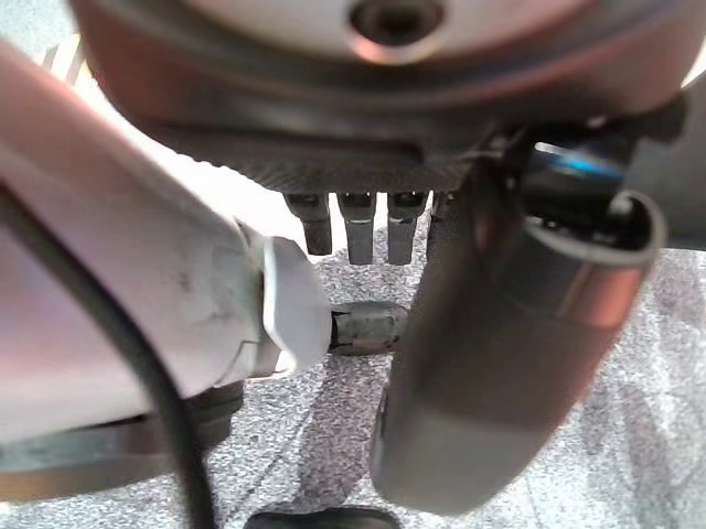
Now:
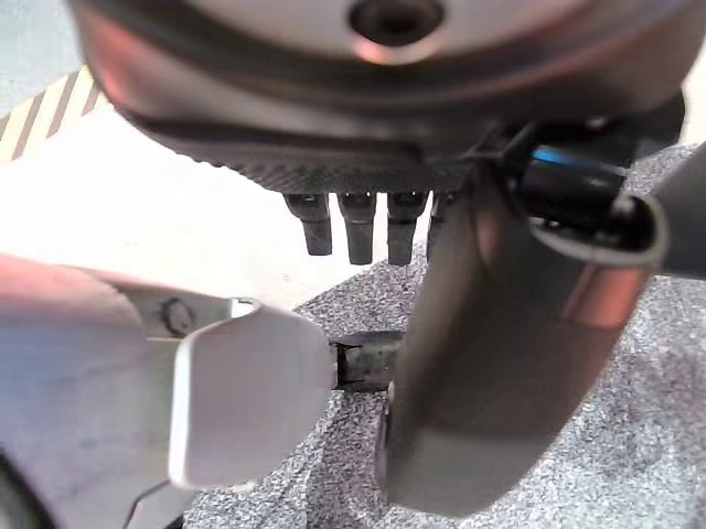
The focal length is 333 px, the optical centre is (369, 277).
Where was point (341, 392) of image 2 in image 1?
[330, 356]
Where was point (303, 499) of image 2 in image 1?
[296, 453]
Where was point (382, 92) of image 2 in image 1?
on the gripper
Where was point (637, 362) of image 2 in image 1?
hidden
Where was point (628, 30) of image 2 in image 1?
on the gripper
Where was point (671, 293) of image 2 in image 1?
hidden
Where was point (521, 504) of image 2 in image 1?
hidden
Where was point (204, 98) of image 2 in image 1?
on the gripper
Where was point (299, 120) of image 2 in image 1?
on the gripper
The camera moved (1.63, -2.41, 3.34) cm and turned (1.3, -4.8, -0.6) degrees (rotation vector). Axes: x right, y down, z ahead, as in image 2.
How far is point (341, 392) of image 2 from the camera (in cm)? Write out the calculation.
In image 1: (330, 356)
Lens distortion: small
With the camera's turn undone = (330, 356) rotated by (-1.3, 4.8, 0.6) degrees = (357, 363)
Shift in y = 363 - 392 = -29 px
Pixels from centre = 363 - 277 = 86 px
Depth = (focal length × move down - pixels from centre × move ahead) / shift = (333 × (-2.41) - 86 × 3.34) / (-29) = (-802.53 - 287.24) / (-29) = -1089.77 / (-29) = 37.6 cm
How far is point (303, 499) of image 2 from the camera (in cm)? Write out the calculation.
In image 1: (296, 453)
Lens distortion: small
With the camera's turn undone = (296, 453) rotated by (-1.3, 4.8, 0.6) degrees = (322, 459)
Shift in y = 459 - 499 = -40 px
Pixels from centre = 459 - 277 = 182 px
Depth = (focal length × move down - pixels from centre × move ahead) / shift = (333 × (-2.41) - 182 × 3.34) / (-40) = (-802.53 - 607.88) / (-40) = -1410.41 / (-40) = 35.3 cm
